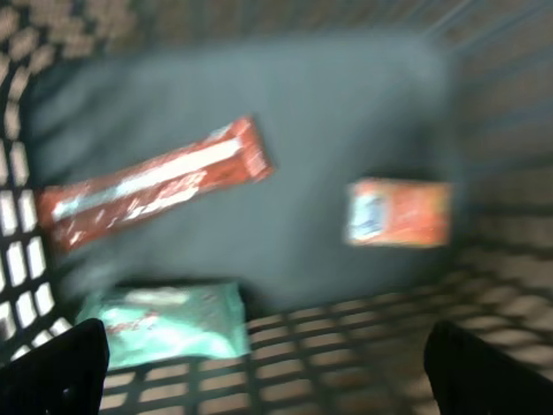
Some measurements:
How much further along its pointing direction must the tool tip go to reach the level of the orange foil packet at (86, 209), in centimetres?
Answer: Close to 19.1 cm.
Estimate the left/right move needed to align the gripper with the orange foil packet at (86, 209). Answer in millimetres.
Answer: 139 mm left, approximately.
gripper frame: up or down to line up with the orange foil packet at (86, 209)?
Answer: It's down.
